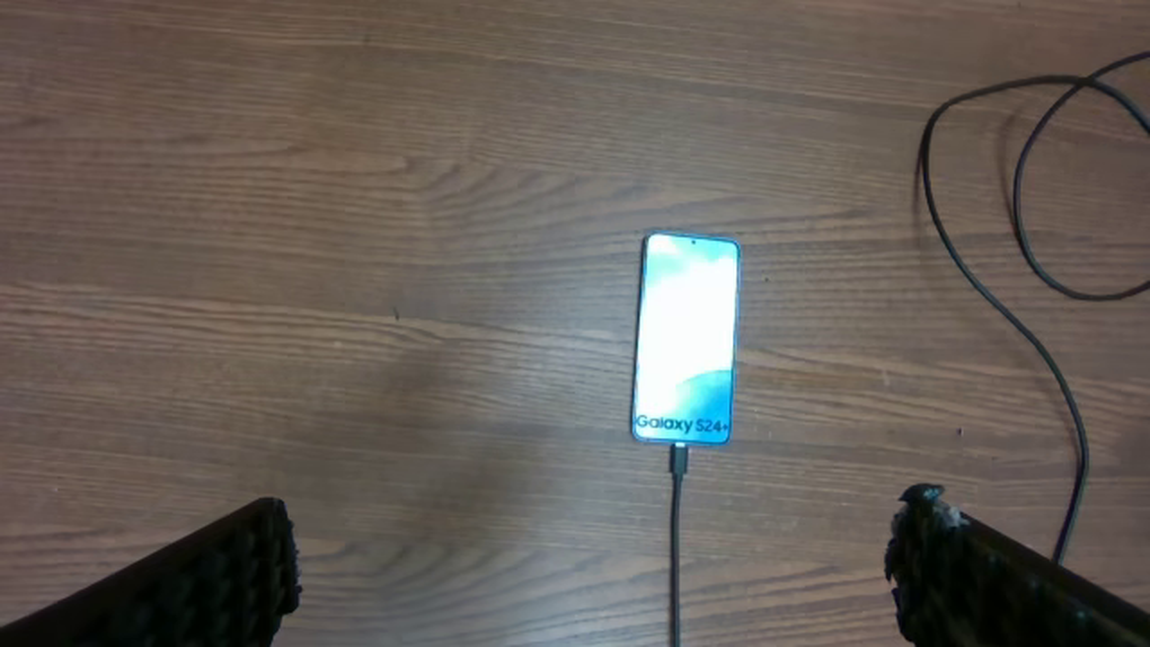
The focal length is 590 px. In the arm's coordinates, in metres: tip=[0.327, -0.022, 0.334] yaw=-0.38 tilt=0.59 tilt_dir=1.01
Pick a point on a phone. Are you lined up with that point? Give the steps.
Phone: pixel (689, 293)
Going straight down, the gripper lands at: (517, 425)
Error right in the image ≈ 0.127 m
Error up in the image ≈ 0.102 m
Image right, in the arm's axes = (cos(yaw), sin(yaw)) = (cos(-0.38), sin(-0.38)) = (0.929, -0.371)
Image up, in the arm's axes = (-sin(yaw), cos(yaw)) = (0.371, 0.929)
Move = error right × image right + error up × image up = 0.127 × (0.929, -0.371) + 0.102 × (0.371, 0.929) = (0.156, 0.048) m
New position = tip + move = (0.327, -0.022) + (0.156, 0.048) = (0.483, 0.026) m
Length of the move = √(0.156² + 0.048²) = 0.163 m
Lined up (within 0.02 m)? 0.163 ≥ 0.02, so no
